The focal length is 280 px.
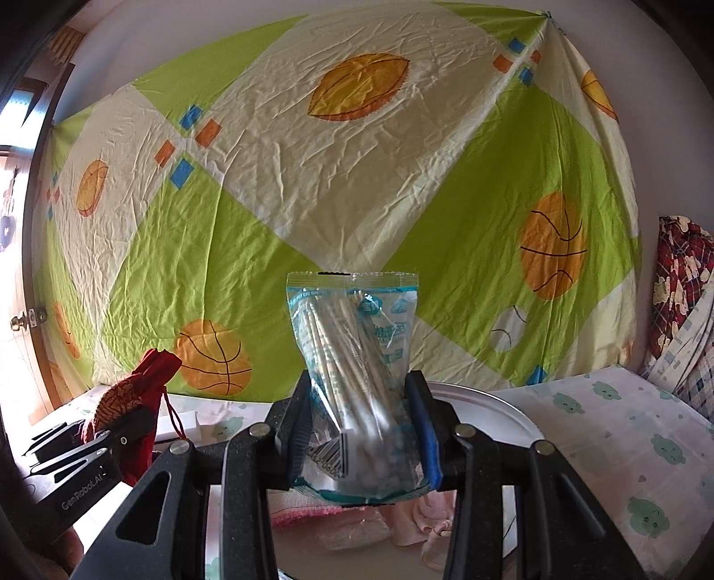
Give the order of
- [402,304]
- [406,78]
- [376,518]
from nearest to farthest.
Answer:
[402,304], [376,518], [406,78]

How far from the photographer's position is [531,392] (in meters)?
0.354

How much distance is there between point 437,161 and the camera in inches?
12.23

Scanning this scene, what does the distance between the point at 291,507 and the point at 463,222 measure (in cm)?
37.7

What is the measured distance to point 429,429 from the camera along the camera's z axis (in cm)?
8.1

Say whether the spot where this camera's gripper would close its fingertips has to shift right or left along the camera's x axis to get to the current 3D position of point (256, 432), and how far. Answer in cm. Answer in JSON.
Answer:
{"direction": "left", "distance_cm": 3.4}

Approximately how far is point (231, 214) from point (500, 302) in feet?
1.303

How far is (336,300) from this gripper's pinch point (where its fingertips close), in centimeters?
4.2

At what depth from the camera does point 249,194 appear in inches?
12.69

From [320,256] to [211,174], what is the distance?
0.678 ft

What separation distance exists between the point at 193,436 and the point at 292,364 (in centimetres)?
18.8

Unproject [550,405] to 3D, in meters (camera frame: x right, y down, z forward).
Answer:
(0.276, 0.142, 0.310)

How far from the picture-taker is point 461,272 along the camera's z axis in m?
0.362

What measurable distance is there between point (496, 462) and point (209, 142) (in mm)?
460

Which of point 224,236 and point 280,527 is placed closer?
point 280,527

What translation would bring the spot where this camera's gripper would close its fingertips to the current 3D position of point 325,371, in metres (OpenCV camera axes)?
(-0.015, -0.011, -0.022)

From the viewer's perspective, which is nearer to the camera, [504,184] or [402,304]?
[402,304]

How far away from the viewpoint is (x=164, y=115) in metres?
0.293

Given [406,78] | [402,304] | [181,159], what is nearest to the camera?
[402,304]

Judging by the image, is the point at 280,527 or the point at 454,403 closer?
the point at 280,527

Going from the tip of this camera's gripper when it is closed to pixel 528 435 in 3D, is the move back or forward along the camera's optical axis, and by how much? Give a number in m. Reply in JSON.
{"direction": "forward", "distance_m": 0.072}

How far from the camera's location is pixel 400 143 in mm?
308

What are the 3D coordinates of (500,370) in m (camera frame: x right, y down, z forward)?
(0.221, 0.100, 0.382)

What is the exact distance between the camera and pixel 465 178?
0.316 meters

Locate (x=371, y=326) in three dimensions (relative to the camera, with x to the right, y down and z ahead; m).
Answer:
(0.005, 0.009, 0.123)

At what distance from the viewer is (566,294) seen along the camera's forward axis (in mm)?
345

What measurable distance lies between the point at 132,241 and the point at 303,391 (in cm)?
45.9
